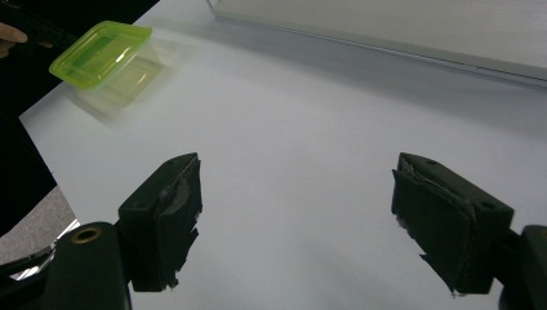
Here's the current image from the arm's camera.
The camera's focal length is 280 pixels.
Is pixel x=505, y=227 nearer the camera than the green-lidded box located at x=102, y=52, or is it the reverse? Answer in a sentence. Between pixel x=505, y=227 and the green-lidded box located at x=102, y=52, the one that comes first in depth is pixel x=505, y=227.
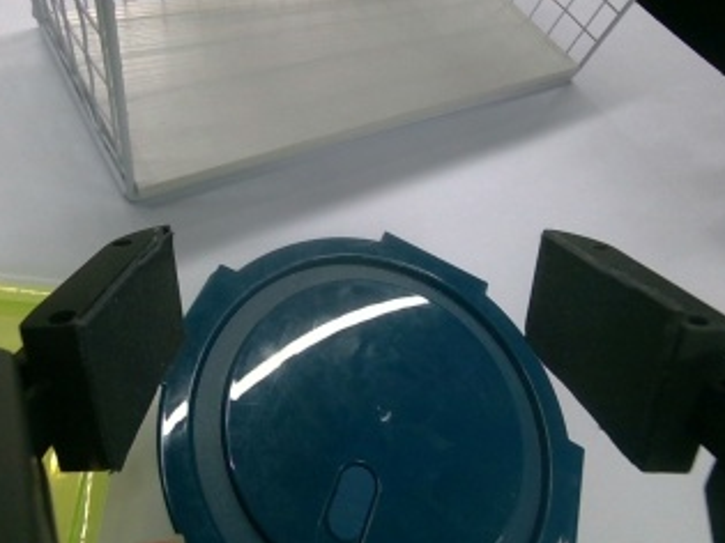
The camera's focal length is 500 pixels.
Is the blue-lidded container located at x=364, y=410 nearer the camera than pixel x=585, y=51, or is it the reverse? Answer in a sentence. Between the blue-lidded container located at x=364, y=410 and pixel x=585, y=51, the one that comes first in depth is the blue-lidded container located at x=364, y=410.
